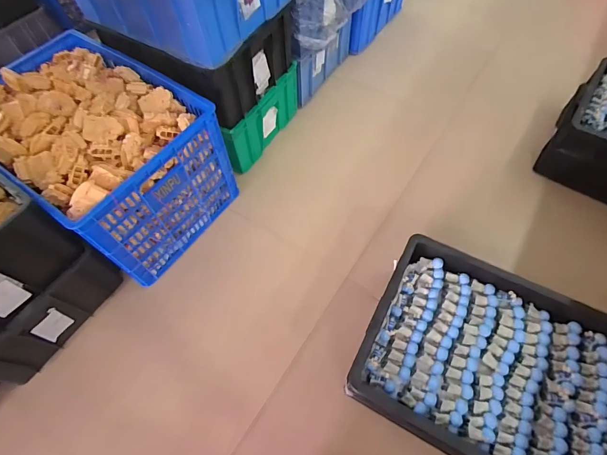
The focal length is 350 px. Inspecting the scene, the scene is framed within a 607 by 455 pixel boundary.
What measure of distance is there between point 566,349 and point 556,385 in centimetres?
8.7

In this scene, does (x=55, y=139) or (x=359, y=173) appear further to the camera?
(x=359, y=173)

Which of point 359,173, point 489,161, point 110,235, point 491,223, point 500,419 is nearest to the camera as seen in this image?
point 500,419

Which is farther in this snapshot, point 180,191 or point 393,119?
point 393,119

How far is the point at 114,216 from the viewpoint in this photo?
843 millimetres

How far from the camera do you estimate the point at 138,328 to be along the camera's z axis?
3.759ft

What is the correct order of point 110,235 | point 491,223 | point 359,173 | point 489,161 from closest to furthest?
point 110,235 < point 491,223 < point 489,161 < point 359,173

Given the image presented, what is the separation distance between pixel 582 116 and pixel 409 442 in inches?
43.39

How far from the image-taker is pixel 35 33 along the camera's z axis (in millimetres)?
1507

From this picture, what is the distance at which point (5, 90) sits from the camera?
1037 mm

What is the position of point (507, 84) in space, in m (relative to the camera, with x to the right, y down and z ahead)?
(0.862, -0.606, 1.486)

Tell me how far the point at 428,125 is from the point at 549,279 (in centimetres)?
77.5

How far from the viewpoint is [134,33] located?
0.998 meters

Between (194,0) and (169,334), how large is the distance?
981 millimetres

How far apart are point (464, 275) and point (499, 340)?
16.2 cm

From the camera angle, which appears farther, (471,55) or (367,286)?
(471,55)

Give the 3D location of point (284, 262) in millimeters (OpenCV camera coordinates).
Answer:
(-66, 118, 1222)

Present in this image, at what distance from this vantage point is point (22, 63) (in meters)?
1.082

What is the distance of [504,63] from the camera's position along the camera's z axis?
1.532 m

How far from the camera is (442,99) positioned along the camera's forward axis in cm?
152.1

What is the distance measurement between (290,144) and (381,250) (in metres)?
0.596

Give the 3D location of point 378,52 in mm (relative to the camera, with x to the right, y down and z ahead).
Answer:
(349, -820, 1629)

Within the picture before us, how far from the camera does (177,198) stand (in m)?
1.017
